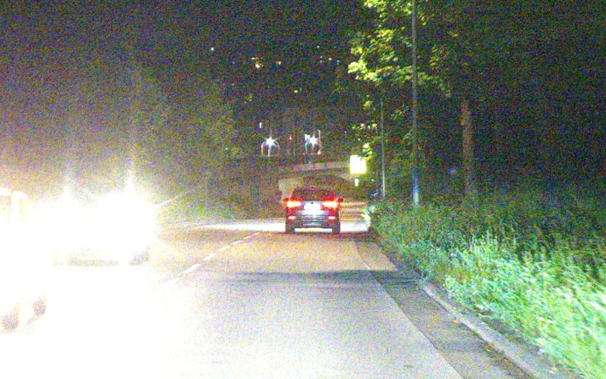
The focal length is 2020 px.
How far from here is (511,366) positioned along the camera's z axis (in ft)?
56.8

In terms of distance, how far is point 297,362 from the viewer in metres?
17.6

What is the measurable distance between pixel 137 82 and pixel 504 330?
169 feet

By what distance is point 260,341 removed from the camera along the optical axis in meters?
19.8

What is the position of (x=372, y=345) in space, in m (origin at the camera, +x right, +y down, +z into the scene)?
(0.67, 1.49, 19.45)

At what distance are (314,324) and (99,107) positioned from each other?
47268 millimetres

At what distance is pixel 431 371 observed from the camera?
16755 millimetres

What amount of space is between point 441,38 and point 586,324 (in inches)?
1426

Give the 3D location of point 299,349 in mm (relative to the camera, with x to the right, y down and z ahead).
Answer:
(-30, 1488, 18985)

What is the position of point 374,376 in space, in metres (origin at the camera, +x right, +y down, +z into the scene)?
(0.58, 1.51, 16.41)

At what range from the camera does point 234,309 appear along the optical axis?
975 inches

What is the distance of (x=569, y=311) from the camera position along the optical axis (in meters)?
16.2

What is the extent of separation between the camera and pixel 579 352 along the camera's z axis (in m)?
15.3

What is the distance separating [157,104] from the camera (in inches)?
2742

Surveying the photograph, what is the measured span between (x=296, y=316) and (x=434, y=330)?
287 centimetres

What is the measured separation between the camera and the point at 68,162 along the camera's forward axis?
225 feet

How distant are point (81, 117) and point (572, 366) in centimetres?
5469

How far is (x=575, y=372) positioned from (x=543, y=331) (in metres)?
2.77
